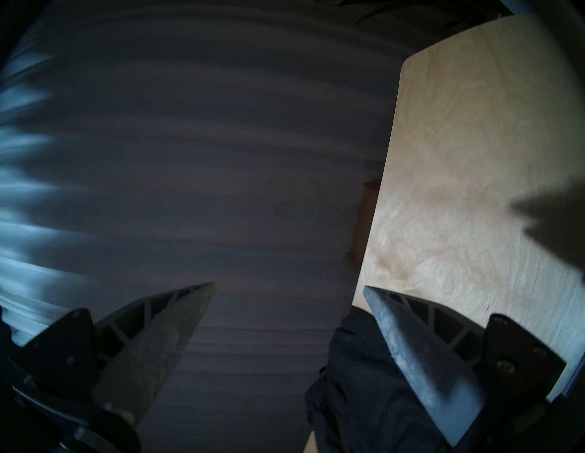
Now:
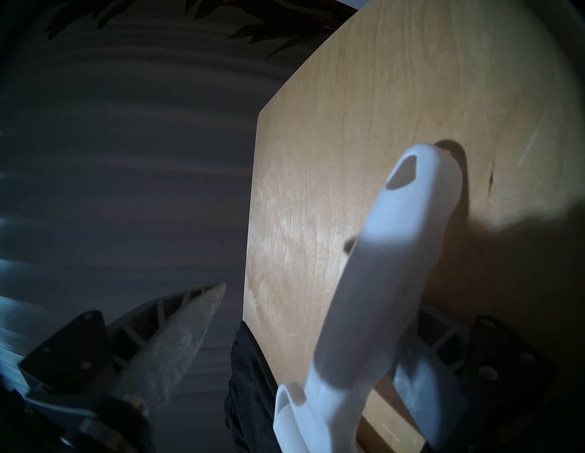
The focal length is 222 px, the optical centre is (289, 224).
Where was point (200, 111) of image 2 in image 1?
[281, 76]
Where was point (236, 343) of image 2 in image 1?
[346, 331]
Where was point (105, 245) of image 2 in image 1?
[173, 216]
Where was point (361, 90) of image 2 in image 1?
out of view
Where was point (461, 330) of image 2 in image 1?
on the gripper
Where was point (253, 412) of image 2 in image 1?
[380, 414]
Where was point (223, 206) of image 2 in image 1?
[297, 181]
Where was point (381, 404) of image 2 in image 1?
out of view
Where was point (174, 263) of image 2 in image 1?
[242, 239]
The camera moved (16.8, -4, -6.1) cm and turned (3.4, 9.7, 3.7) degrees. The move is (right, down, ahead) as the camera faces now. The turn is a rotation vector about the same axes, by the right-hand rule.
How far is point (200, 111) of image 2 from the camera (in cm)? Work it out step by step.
Match in image 1: (281, 76)
Lens distortion: too large to triangulate
Depth ≈ 87.9 cm
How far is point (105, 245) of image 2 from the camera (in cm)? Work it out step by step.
Match in image 1: (173, 216)
Lens distortion: too large to triangulate
Depth ≈ 89.5 cm
